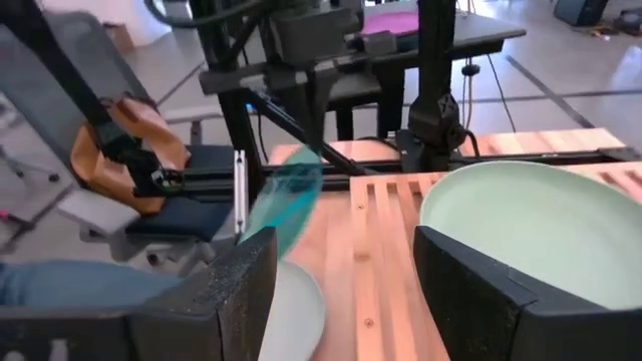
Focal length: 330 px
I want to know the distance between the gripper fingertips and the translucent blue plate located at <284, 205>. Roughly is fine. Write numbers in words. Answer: Twenty-three centimetres.
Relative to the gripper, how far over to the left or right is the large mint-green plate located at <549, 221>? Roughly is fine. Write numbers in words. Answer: Right twenty-one centimetres.
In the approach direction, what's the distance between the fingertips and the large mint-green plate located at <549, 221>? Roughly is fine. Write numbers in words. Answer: Eighteen centimetres.
